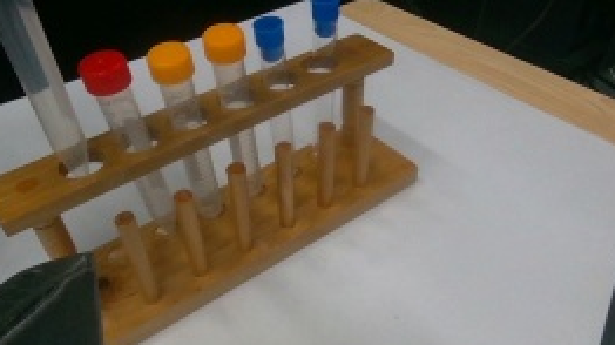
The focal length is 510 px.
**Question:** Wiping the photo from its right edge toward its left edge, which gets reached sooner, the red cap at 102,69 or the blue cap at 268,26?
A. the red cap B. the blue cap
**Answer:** B

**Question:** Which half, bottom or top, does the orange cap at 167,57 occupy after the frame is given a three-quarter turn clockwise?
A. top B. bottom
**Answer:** B

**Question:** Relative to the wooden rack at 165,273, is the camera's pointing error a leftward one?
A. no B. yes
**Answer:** A

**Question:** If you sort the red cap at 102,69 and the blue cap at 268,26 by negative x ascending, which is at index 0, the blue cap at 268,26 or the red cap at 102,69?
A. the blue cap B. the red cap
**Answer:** A

